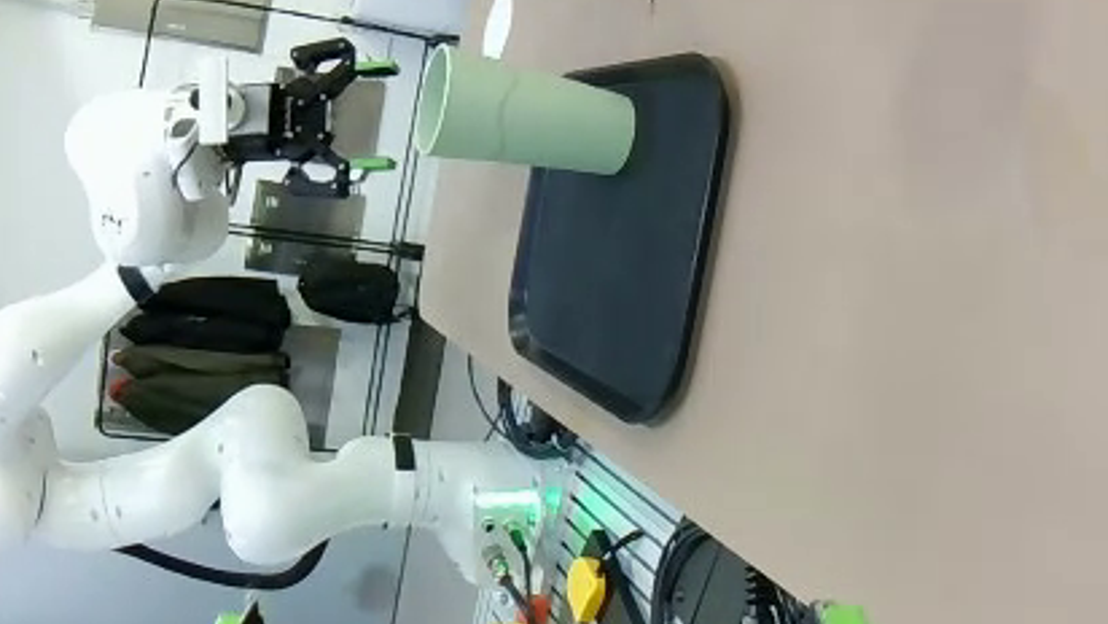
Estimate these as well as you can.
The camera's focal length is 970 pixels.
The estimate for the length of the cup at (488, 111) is 17 centimeters.
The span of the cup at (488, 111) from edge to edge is 7 centimeters.
